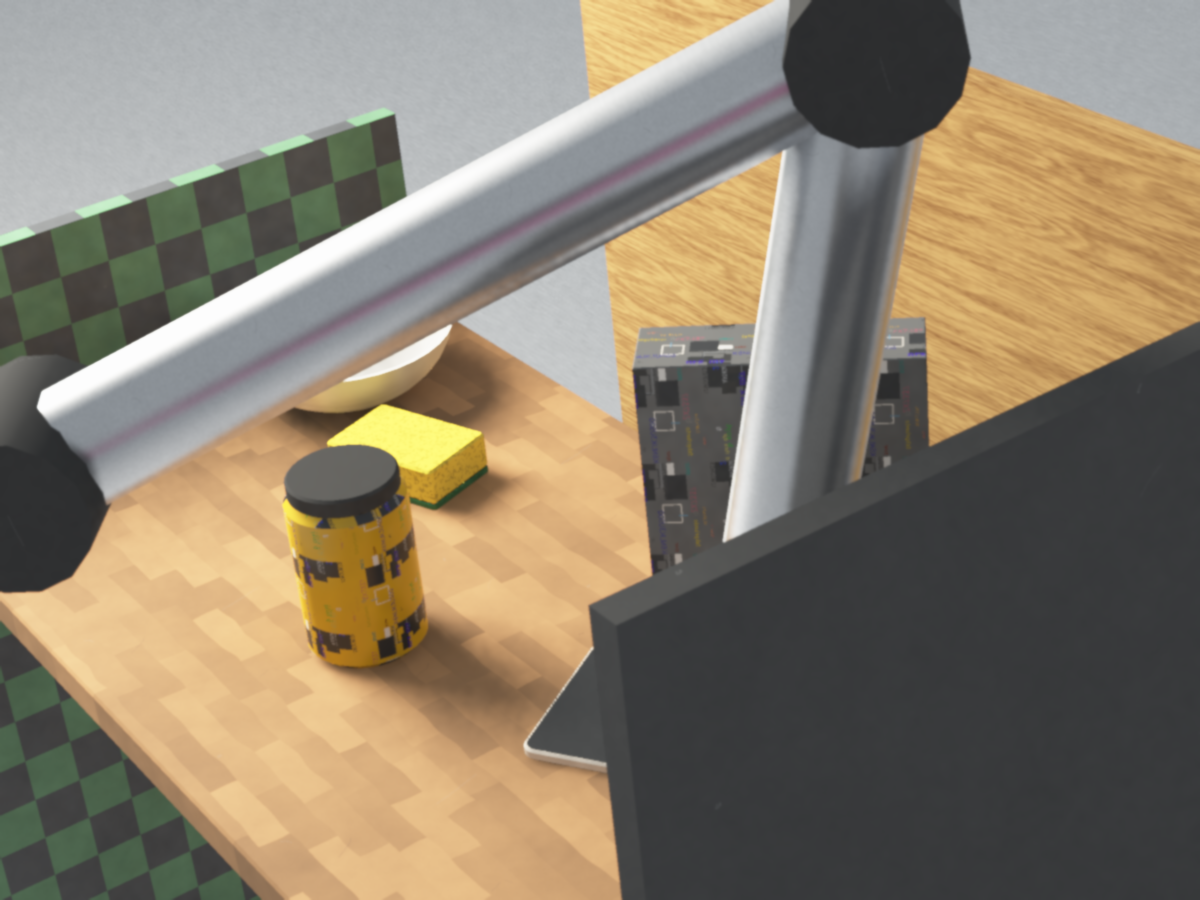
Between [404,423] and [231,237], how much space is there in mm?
287

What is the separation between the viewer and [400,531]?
5.578 feet

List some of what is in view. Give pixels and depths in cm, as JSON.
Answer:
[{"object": "sponge", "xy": [423, 452], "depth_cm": 192.9}]

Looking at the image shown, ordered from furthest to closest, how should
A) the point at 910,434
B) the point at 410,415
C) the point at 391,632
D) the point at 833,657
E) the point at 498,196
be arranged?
the point at 410,415 → the point at 391,632 → the point at 910,434 → the point at 498,196 → the point at 833,657

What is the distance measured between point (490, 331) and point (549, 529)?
2.147 m

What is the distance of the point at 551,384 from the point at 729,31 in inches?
37.92

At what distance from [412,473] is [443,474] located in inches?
0.97

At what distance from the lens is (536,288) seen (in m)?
4.132

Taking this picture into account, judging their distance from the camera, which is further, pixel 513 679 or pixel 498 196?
pixel 513 679

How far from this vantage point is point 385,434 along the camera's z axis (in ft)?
6.432

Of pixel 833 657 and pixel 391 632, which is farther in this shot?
pixel 391 632

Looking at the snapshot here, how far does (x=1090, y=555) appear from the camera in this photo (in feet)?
3.746

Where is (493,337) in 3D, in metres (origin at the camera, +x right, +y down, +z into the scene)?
(-0.176, -0.186, 3.987)

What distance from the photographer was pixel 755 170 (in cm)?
214.4

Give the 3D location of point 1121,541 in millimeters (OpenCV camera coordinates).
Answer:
(249, 44, 1152)

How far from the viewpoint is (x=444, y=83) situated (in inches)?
197.37

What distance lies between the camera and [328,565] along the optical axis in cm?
169.0

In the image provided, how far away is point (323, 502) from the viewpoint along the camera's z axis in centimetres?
166.8
